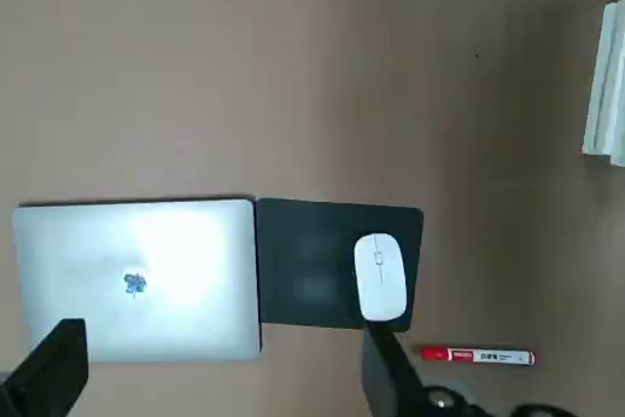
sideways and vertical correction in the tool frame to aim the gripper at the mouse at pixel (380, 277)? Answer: right by 0.155 m and down by 0.124 m
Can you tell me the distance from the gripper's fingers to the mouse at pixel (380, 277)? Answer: ~0.446 m
